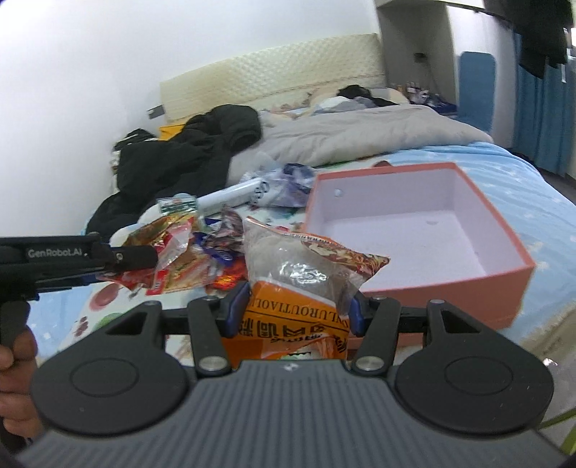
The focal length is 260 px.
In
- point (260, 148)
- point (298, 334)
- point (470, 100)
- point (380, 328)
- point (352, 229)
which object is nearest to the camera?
point (380, 328)

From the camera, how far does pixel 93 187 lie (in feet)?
4.92

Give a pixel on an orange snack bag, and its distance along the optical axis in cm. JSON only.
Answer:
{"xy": [298, 288], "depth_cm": 11.8}

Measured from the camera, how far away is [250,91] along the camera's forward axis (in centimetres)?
187.4

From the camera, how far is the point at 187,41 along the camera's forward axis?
5.557ft

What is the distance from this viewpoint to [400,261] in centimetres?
44.8

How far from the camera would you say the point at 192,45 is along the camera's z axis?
1718 mm

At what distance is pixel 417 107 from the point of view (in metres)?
1.15

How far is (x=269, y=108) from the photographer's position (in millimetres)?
1947

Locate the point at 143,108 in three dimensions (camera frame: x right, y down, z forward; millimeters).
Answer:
(-1328, -1018, 1951)

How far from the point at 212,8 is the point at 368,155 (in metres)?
1.89

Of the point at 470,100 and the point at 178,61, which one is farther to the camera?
the point at 178,61

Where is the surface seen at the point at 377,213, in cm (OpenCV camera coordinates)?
(19.3, -1.9, 57.8)

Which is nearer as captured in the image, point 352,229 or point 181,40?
point 352,229

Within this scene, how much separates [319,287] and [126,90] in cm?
258.9

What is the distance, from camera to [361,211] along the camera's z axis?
583 mm

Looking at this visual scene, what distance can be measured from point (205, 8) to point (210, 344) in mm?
2407

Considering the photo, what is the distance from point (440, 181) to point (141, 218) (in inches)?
28.59
